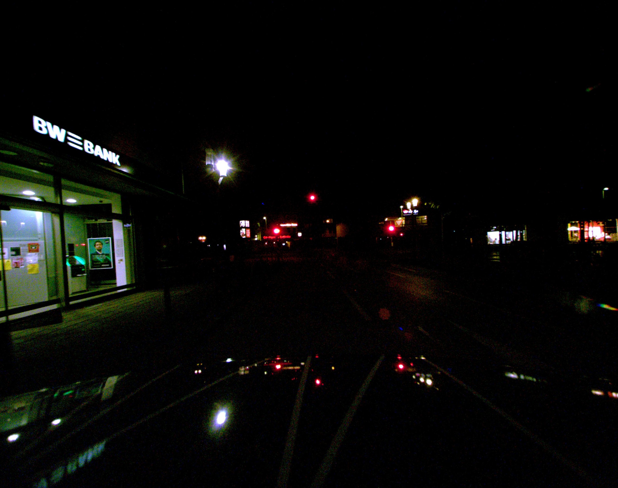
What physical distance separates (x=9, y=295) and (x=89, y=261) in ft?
7.54

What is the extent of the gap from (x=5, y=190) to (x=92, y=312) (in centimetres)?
373

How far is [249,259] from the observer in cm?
2774

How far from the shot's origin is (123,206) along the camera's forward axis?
7.66 metres

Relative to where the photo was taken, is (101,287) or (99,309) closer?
(99,309)

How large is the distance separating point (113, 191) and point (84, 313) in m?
3.58

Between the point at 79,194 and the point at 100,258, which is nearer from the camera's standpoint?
the point at 79,194

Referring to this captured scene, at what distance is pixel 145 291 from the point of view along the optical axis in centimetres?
840

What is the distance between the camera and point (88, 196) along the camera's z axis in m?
7.00

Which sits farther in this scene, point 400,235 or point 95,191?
point 400,235

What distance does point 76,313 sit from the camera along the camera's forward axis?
5.73 m

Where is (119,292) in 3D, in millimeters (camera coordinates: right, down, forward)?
(-6250, 1525, 7106)

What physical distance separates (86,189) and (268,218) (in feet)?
162

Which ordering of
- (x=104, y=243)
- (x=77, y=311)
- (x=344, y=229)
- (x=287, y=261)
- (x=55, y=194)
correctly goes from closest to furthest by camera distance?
(x=55, y=194), (x=77, y=311), (x=104, y=243), (x=287, y=261), (x=344, y=229)

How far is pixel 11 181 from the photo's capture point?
5.14 metres

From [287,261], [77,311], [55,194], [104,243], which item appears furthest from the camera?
[287,261]

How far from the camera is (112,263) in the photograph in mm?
7487

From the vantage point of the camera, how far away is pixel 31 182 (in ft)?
17.9

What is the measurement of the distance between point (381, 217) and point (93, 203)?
45.8m

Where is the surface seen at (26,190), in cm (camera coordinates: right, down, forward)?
(-735, -143, 562)

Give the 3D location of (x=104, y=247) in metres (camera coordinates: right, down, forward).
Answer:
(-8.04, 0.04, 8.47)

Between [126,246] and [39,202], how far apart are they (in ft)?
8.53

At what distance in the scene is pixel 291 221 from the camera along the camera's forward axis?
57752 millimetres
